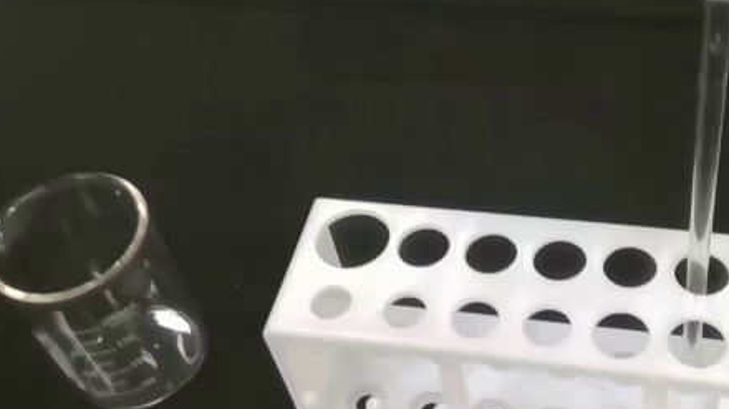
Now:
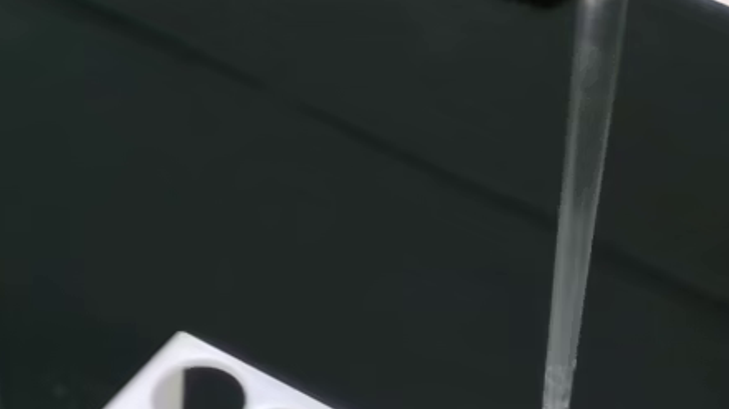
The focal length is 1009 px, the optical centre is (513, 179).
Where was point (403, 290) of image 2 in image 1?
[472, 116]
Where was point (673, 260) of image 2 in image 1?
[690, 4]
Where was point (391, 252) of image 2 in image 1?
[449, 90]
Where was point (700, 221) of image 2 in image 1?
out of view
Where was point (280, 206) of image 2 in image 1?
[343, 88]
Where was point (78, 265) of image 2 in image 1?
[207, 194]
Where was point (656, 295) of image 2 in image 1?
[686, 38]
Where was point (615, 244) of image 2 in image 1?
[635, 9]
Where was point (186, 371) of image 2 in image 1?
[334, 226]
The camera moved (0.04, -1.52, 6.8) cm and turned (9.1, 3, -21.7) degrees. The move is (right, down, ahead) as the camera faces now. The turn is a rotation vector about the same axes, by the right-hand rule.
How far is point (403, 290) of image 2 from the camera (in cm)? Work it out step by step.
In image 1: (472, 116)
Lens distortion: small
Corrected for the turn = (472, 116) rotated by (-9.1, -3, 21.7) degrees = (416, 252)
Disparity in y = 252 - 290 = -38 px
Pixels from centre = 252 - 179 = 73 px
Depth = (focal length * move down - pixels from centre * move ahead) / disparity = (1009 * (-1.52) - 73 * 6.8) / (-38) = (-1533.68 - 496.4) / (-38) = -2030.08 / (-38) = 53.4 cm
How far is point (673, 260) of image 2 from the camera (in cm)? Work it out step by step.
In image 1: (690, 4)
Lens distortion: small
Corrected for the turn = (690, 4) rotated by (-9.1, -3, 21.7) degrees = (657, 229)
Disparity in y = 229 - 260 = -31 px
Pixels from centre = 229 - 179 = 50 px
Depth = (focal length * move down - pixels from centre * move ahead) / disparity = (1009 * (-1.52) - 50 * 6.8) / (-31) = (-1533.68 - 340) / (-31) = -1873.68 / (-31) = 60.4 cm
